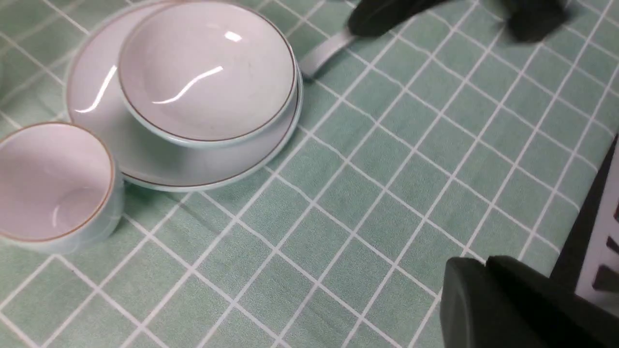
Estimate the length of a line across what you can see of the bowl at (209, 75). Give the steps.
Real size ≈ 13.0 cm
Edge pixels: (118, 78), (296, 68)
Size in the image = √((296 − 118)² + (78 − 68)²) = 178 px
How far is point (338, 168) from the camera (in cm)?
35.9
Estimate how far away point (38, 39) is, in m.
0.366
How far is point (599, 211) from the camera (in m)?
0.380
